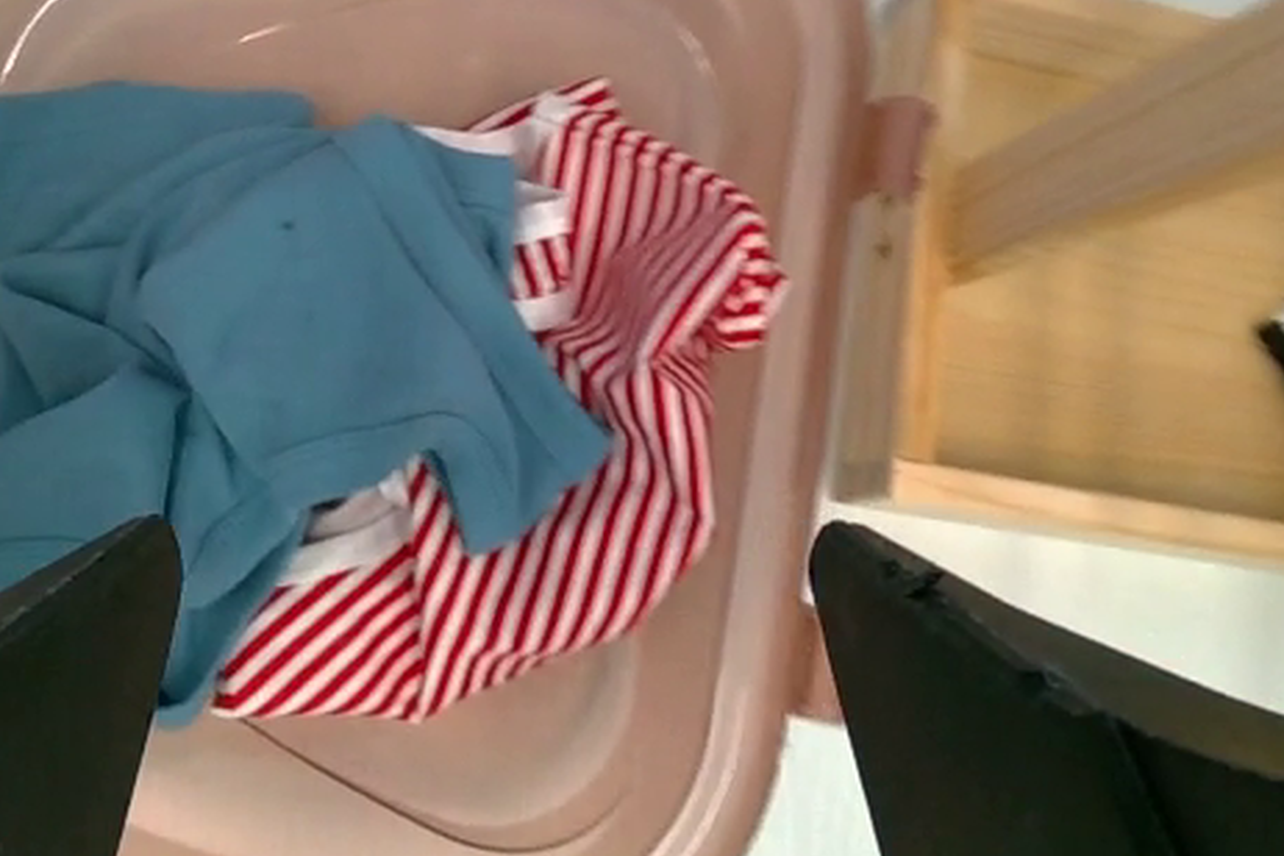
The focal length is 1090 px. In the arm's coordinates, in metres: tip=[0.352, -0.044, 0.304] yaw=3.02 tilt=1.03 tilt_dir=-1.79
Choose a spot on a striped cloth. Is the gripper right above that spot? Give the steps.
Striped cloth: at (432, 626)
Where the gripper would land: (393, 561)
Gap right in the picture ≈ 0.014 m
Gap up in the picture ≈ -0.022 m
Picture right, in the arm's axes = (cos(yaw), sin(yaw)) = (cos(3.02), sin(3.02)) = (-0.993, 0.121)
Picture up, in the arm's axes = (-sin(yaw), cos(yaw)) = (-0.121, -0.993)
Move = gap right · picture right + gap up · picture up = 0.014 · (-0.993, 0.121) + (-0.022) · (-0.121, -0.993) = (-0.011, 0.024) m
Goal = tip + move = (0.352, -0.044) + (-0.011, 0.024) = (0.341, -0.020) m
Distance to move = √((-0.011)² + 0.024²) = 0.026 m
Lined up (within 0.02 m)? 0.026 ≥ 0.02, so no
